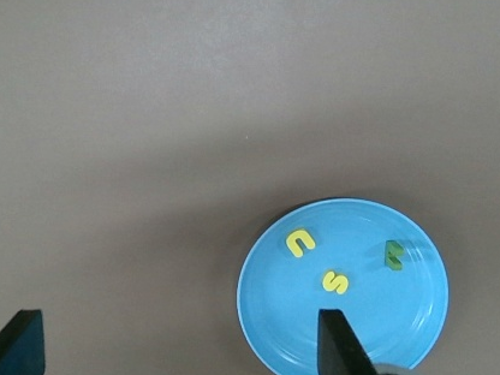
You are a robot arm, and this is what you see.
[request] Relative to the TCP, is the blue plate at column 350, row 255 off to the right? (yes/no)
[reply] yes
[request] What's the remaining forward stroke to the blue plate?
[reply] 28 centimetres
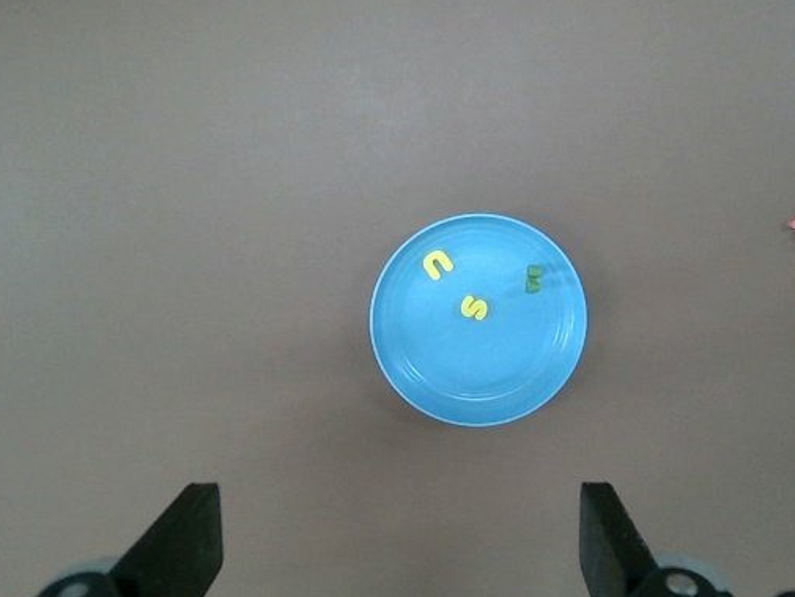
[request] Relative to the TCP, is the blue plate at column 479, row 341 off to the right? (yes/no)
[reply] yes
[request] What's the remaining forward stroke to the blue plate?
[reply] 41 centimetres
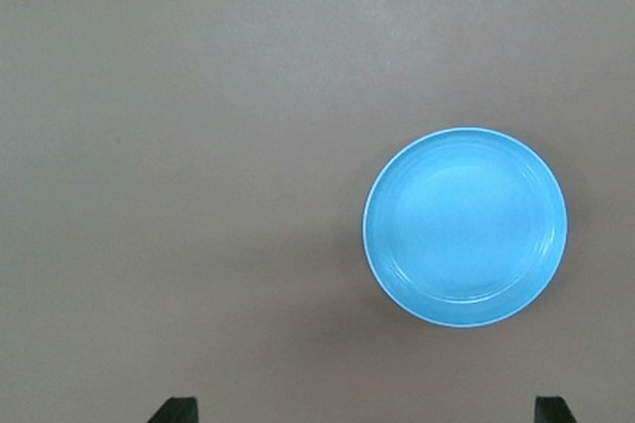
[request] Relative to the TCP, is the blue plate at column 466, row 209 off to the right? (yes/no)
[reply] yes
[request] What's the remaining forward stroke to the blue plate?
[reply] 40 centimetres
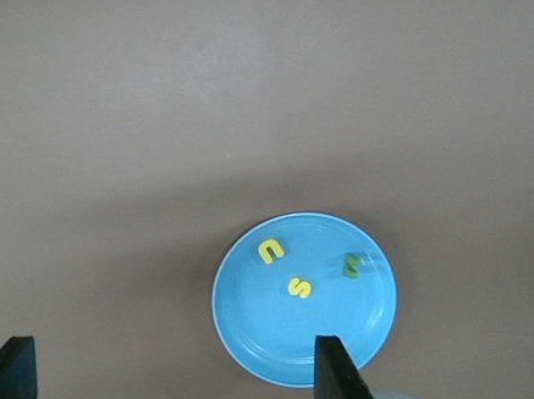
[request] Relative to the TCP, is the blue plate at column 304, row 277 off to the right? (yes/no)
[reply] yes
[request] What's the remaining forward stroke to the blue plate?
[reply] 35 centimetres
